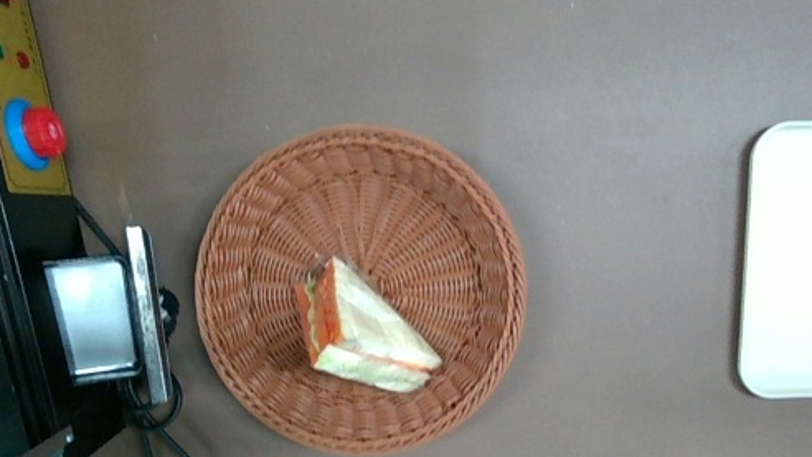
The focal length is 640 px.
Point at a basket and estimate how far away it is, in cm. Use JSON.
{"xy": [373, 197], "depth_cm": 58.9}
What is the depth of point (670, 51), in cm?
58.8
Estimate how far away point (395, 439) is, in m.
0.587
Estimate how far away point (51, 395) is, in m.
0.519
